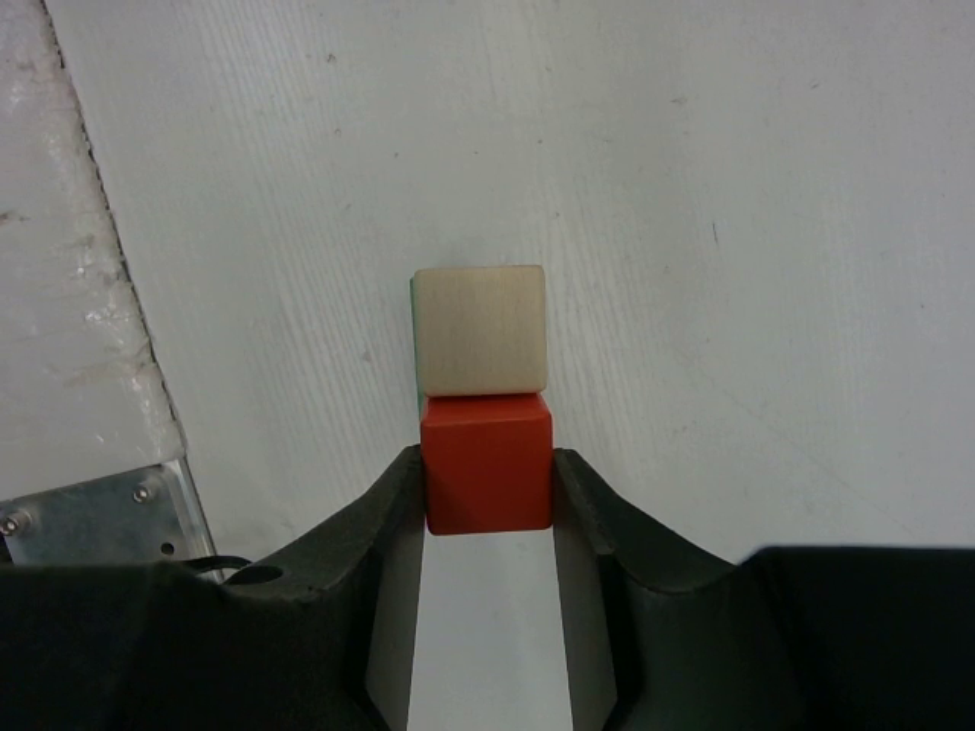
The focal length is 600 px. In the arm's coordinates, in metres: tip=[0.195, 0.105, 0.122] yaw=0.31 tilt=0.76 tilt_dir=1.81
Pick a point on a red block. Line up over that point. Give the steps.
Red block: at (485, 445)
Going straight down, the gripper lands at: (494, 447)
Offset right in the image ≈ -0.003 m
Offset up in the image ≈ 0.005 m
Image right, in the arm's axes = (cos(yaw), sin(yaw)) = (cos(0.31), sin(0.31)) = (0.952, 0.305)
Image up, in the arm's axes = (-sin(yaw), cos(yaw)) = (-0.305, 0.952)
Move = offset right × image right + offset up × image up = -0.003 × (0.952, 0.305) + 0.005 × (-0.305, 0.952) = (-0.004, 0.004) m
Goal = tip + move = (0.195, 0.105) + (-0.004, 0.004) = (0.191, 0.109) m
Distance to move = √((-0.004)² + 0.004²) = 0.006 m
Already lined up (within 0.02 m)? 0.006 < 0.02, so yes
